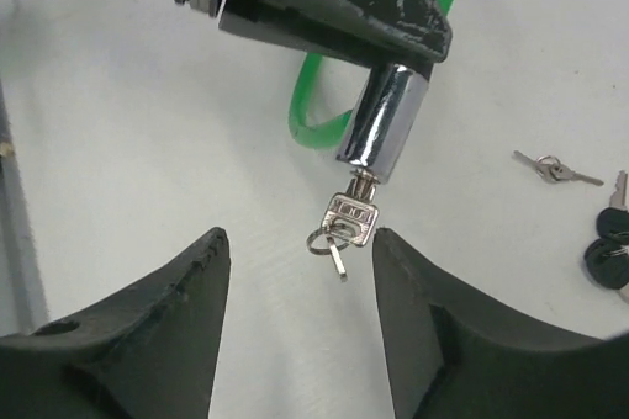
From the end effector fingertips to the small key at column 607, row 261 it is 213 millimeters.
